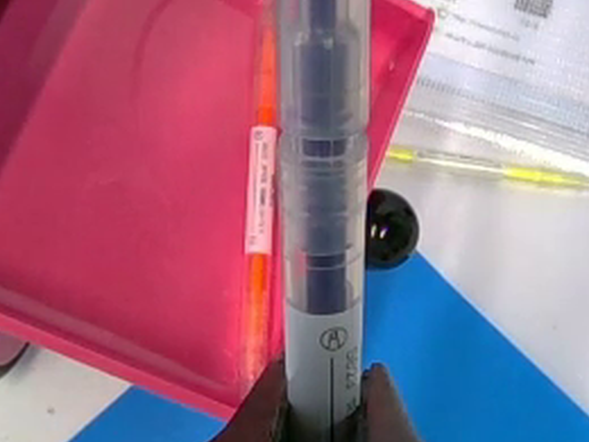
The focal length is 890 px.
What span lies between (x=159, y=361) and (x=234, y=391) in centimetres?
2.8

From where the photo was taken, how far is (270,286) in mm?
325

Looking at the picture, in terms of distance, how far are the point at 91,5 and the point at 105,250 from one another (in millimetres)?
92

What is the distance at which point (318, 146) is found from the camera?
9.8 cm

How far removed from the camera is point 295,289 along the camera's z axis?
10.7 centimetres

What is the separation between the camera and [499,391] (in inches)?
16.41

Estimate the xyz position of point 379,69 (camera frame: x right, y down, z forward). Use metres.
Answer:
(0.033, -0.058, 0.343)

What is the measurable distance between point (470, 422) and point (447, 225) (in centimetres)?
10.1

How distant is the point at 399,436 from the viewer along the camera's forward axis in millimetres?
107

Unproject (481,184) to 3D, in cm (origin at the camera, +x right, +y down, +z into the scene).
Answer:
(9.8, -1.9, 45.7)

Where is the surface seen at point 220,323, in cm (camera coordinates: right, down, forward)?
(-2.6, 3.7, 32.1)

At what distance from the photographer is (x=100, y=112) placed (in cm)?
32.9

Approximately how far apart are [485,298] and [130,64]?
0.210 m

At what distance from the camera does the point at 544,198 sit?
0.456 meters

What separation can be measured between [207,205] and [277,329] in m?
0.053

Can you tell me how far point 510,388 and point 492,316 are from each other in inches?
1.50

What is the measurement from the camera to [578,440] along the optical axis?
1.329 ft

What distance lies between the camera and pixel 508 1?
0.488m
